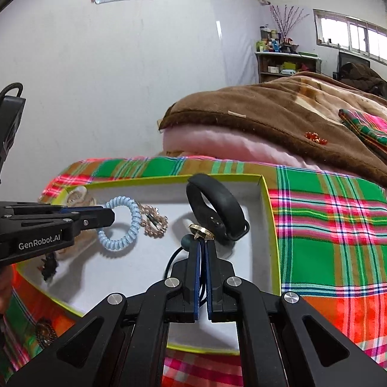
| nearer item, the point at x=49, y=141 vs the gold charm seen at x=200, y=231 | gold charm seen at x=200, y=231 |
| farther from camera (the point at x=244, y=236 vs the point at x=161, y=161) | point at x=161, y=161 |
| closer one (the point at x=53, y=147, the plaid cloth seen at x=335, y=226) | plaid cloth seen at x=335, y=226 |
| front-most of the point at x=279, y=200, the black wristband seen at x=216, y=205 | black wristband seen at x=216, y=205 |
| the point at x=141, y=263 distance from viewpoint (cm) | 16 |
| depth of the point at x=349, y=255 (cm) | 11 |
| distance between the gold charm seen at x=200, y=231 and the plaid cloth seen at x=335, y=226 (cm) | 14 |
